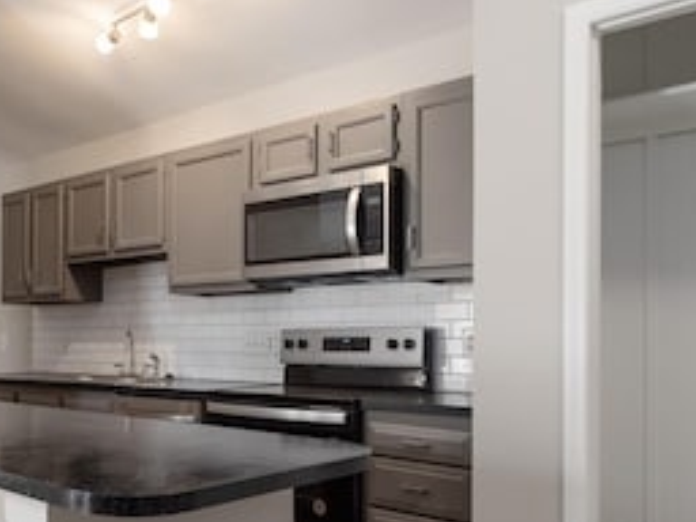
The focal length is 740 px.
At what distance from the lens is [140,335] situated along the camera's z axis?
4342 mm

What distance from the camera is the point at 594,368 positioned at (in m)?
2.24

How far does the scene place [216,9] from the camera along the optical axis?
11.0 ft

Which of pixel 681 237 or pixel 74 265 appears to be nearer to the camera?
pixel 681 237

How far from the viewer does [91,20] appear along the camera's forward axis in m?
3.39

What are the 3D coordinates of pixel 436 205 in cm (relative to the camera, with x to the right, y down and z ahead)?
(30, -21, 303)

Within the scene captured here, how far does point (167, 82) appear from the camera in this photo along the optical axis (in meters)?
3.98

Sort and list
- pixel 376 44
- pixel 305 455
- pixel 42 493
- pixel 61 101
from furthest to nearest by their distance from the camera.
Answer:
1. pixel 61 101
2. pixel 376 44
3. pixel 305 455
4. pixel 42 493

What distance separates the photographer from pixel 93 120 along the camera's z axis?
442 centimetres

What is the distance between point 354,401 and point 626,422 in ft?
3.16

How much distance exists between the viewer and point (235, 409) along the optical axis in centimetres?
300

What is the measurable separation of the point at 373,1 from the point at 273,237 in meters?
1.07

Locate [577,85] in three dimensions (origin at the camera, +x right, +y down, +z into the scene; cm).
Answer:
(60, -48, 232)

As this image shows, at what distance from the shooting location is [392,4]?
3246 mm

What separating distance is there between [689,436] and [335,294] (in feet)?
5.03

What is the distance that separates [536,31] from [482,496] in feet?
4.60

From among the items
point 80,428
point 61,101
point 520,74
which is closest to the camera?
point 80,428

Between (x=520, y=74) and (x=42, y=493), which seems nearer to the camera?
(x=42, y=493)

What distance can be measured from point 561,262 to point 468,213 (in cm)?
69

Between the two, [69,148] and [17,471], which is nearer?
[17,471]

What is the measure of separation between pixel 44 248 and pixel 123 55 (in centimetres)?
139

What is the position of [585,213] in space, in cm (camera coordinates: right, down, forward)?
(62, -12, 227)

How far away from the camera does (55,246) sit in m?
4.34
